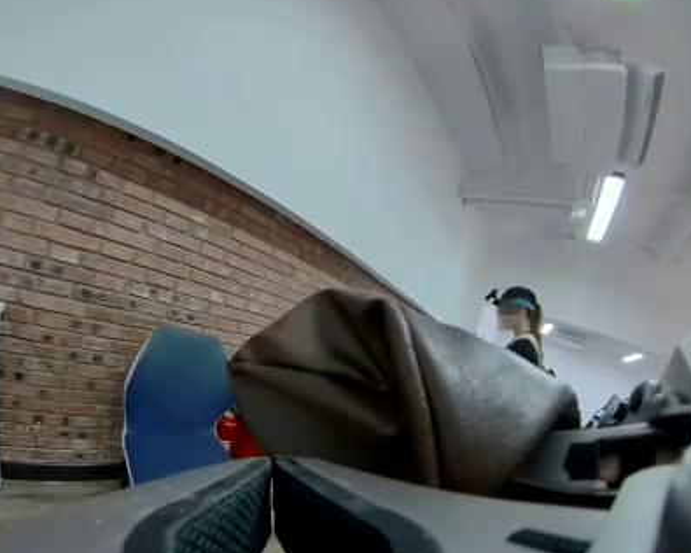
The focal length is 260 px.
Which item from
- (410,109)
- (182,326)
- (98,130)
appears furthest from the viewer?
(410,109)

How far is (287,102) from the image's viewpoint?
1.063 metres

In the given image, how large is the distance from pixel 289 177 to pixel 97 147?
29.78 inches

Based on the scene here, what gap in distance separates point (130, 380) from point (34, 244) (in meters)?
0.569

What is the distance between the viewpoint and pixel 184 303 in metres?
0.929

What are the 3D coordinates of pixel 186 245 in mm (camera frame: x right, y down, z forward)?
(-614, -142, 921)

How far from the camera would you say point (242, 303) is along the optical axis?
116.1cm

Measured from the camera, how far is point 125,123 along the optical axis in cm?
59.7

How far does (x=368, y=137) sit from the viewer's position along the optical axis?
1555 millimetres

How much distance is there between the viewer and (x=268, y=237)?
1.240 m

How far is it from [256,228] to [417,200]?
1.399 metres

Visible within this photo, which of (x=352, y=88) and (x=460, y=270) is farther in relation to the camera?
(x=460, y=270)

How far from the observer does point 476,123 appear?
2.341 m

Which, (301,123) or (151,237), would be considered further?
(301,123)

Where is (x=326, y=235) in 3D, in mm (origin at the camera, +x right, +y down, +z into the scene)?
(-94, -210, 1370)

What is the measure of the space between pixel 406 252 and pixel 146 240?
174.4 centimetres

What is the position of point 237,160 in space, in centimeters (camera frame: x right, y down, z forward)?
(-37.7, -44.8, 90.8)

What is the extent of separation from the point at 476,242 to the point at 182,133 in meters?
3.821

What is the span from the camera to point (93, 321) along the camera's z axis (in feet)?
2.104

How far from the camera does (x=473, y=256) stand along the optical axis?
12.223 ft

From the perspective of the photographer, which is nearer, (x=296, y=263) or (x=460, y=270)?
(x=296, y=263)

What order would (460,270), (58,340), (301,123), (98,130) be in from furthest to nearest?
(460,270)
(301,123)
(98,130)
(58,340)

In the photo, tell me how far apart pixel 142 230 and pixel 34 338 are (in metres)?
0.560
